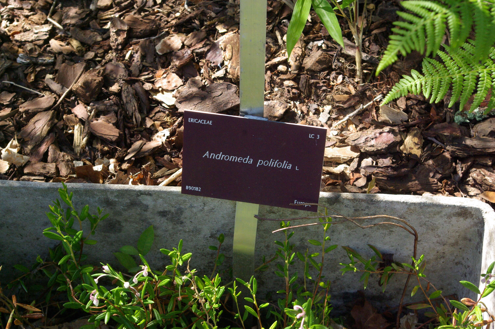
larger of pair the wood chip at [209, 98] and the narrow green leaf at [146, 241]: the wood chip
longest extent of the plant label sign: 0.094 meters
depth at the narrow green leaf at [146, 241]: 0.324 meters
true width of the wood chip at [209, 98]: 0.025 meters
width across the narrow green leaf at [146, 241]: 0.010 meters
camera depth of the wood chip at [209, 98]: 0.428 meters
the narrow green leaf at [146, 241] to the wood chip at [209, 98] dist: 0.163 meters
